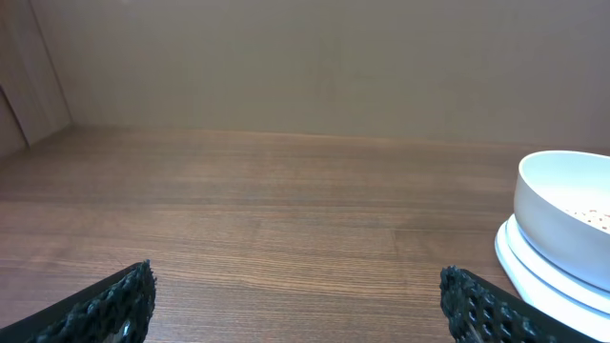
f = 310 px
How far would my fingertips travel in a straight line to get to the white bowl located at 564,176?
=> My estimate: 383 millimeters.
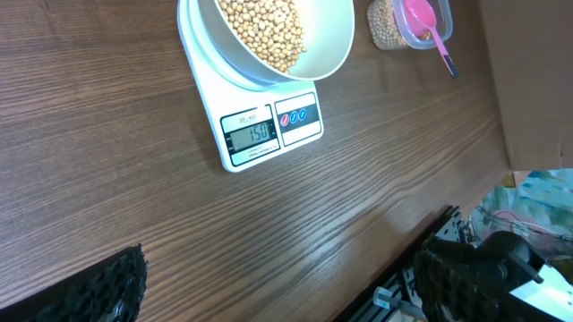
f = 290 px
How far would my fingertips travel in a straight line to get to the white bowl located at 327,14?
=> My estimate: 308 millimeters.
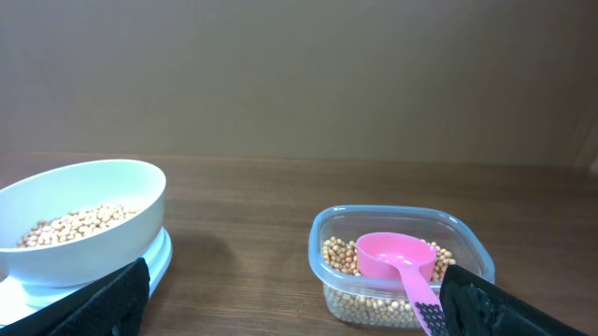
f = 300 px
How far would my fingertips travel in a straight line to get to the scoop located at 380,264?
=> My estimate: 197 millimeters.
